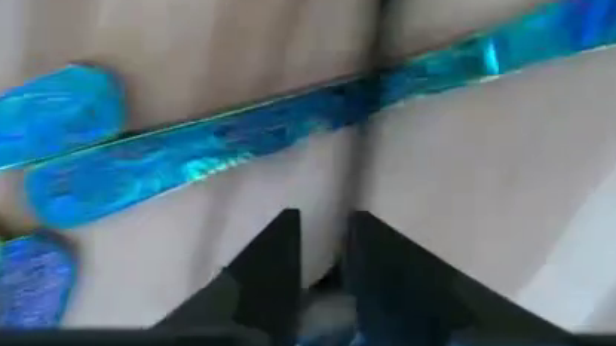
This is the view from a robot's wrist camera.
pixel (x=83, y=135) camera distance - 10.5 centimeters.
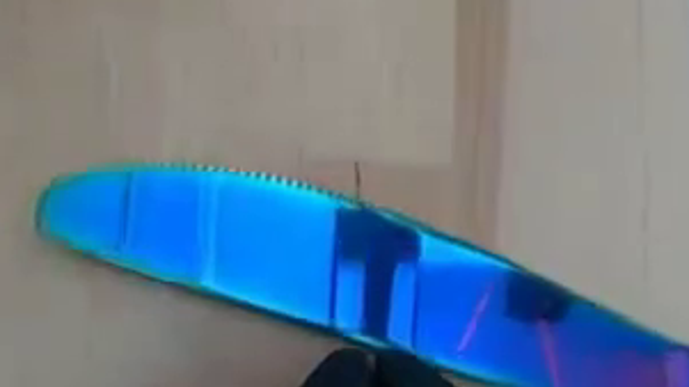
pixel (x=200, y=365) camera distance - 10.1 centimeters.
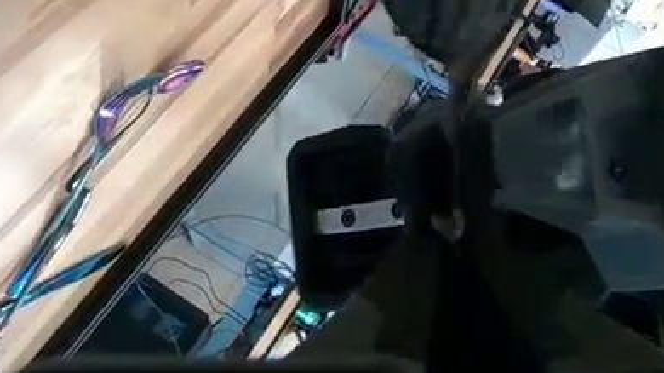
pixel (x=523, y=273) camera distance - 7.9 centimeters.
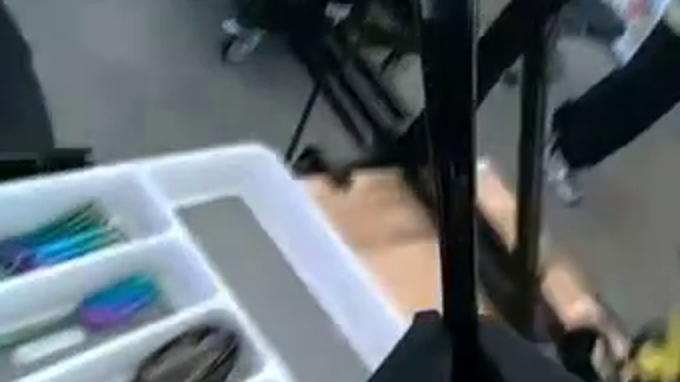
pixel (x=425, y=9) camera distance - 7.7 centimeters.
